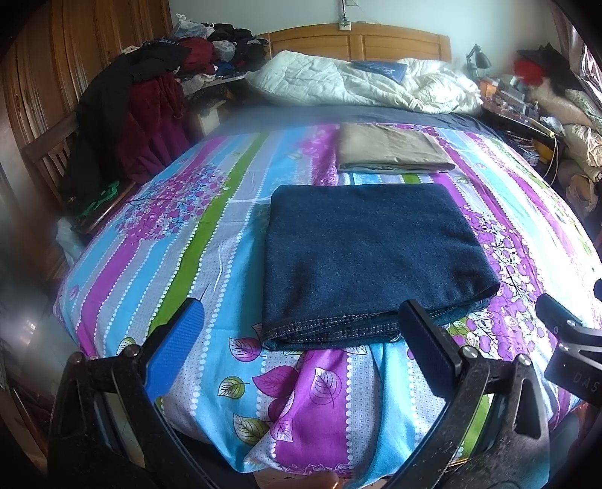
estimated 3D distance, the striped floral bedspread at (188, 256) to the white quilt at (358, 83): 121.4 cm.
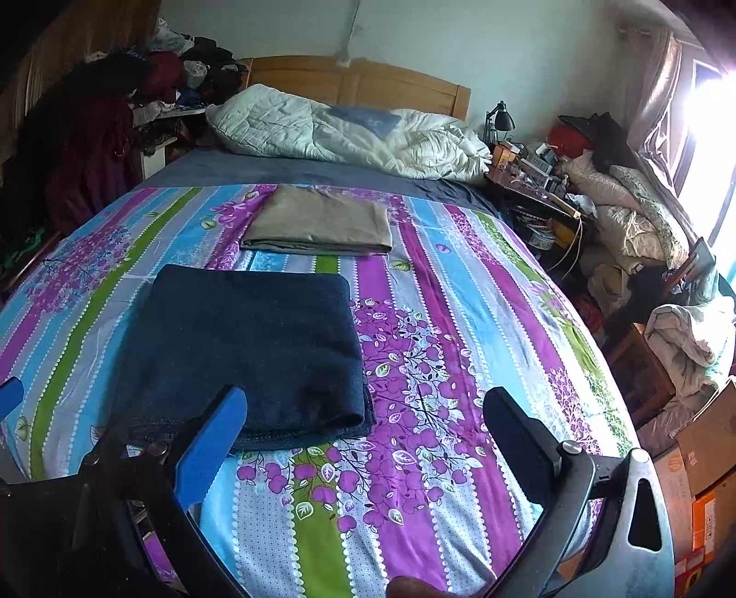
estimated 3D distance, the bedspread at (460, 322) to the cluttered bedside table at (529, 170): 147.2 cm.
